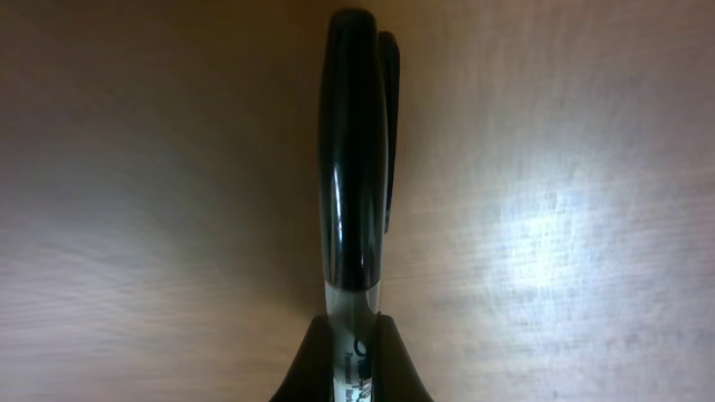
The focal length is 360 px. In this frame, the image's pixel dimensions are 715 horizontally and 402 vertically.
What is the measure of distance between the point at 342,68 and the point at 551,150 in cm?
4.9

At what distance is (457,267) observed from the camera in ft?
0.304

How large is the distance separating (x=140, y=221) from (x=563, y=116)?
103 millimetres

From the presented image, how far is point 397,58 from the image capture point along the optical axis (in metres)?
0.071

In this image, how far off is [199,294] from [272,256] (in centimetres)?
2.6

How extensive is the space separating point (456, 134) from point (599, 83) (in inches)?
1.15

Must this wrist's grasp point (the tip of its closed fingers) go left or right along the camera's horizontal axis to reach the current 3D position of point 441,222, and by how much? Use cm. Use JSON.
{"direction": "right", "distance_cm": 2.1}

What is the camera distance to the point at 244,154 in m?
0.083

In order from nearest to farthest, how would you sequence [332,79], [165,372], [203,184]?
[332,79]
[203,184]
[165,372]

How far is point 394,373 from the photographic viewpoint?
6.4 cm

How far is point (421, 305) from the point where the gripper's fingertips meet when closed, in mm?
20

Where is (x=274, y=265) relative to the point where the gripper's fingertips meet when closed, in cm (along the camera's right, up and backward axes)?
(-2.1, 1.8, -0.1)

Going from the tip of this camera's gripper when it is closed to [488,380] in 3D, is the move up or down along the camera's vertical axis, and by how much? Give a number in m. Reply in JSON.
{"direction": "down", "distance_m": 0.020}

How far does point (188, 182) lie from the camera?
87 mm

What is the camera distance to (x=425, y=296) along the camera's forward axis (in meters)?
0.097

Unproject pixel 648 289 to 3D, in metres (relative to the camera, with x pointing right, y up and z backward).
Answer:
(0.075, -0.023, -0.092)

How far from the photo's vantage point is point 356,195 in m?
0.065

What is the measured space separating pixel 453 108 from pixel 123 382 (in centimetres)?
13.5

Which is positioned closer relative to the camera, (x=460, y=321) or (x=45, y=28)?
(x=45, y=28)

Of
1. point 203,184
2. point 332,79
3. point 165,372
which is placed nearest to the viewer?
point 332,79

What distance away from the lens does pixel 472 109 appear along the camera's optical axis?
0.075 meters

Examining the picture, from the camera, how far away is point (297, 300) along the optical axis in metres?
0.101

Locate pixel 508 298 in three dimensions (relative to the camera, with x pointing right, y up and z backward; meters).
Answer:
(0.041, -0.026, -0.096)

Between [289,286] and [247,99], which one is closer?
[247,99]

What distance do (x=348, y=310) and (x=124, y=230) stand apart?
0.208ft

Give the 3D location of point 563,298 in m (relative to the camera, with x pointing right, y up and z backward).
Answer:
(0.055, -0.026, -0.095)

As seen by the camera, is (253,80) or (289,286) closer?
(253,80)
